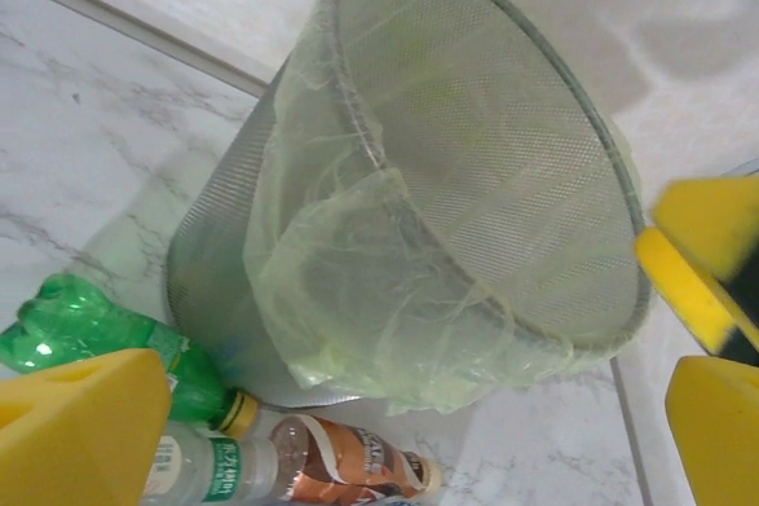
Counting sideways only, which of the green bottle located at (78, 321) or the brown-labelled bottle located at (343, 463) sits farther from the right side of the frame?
the green bottle
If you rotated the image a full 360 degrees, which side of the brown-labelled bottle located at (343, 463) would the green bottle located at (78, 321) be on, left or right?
left
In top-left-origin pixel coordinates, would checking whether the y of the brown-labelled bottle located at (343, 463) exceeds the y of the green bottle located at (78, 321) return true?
yes
